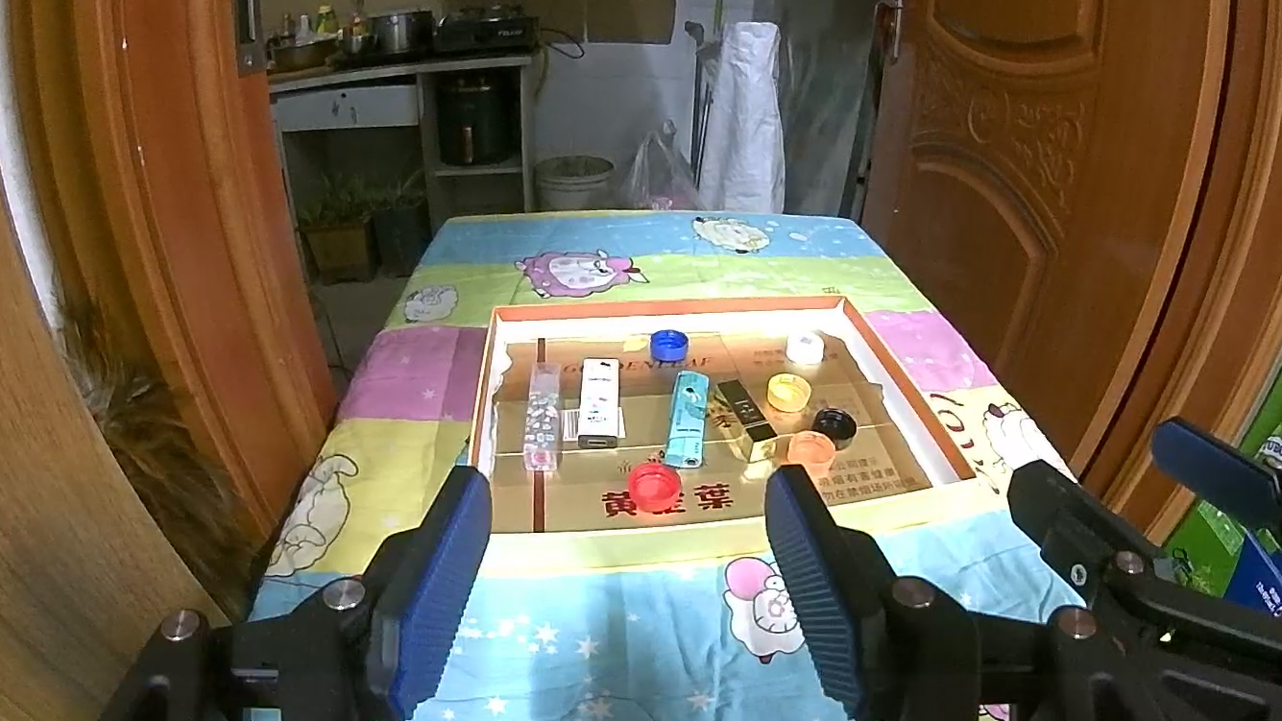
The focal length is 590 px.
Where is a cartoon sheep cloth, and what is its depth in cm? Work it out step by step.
Pixel: (560, 274)
Edge pixels: (526, 276), (641, 272)
Size in pixels = √((641 - 526)² + (276 - 272)²) = 115 px
Actual size ≈ 11.6 cm
Depth = focal length × actual size / size in pixels = 590 × 11.6 / 115 = 59.5 cm
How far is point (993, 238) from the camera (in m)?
0.789
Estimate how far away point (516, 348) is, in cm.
46.8
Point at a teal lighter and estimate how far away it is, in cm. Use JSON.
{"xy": [688, 408], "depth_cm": 38.4}
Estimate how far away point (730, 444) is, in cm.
37.5
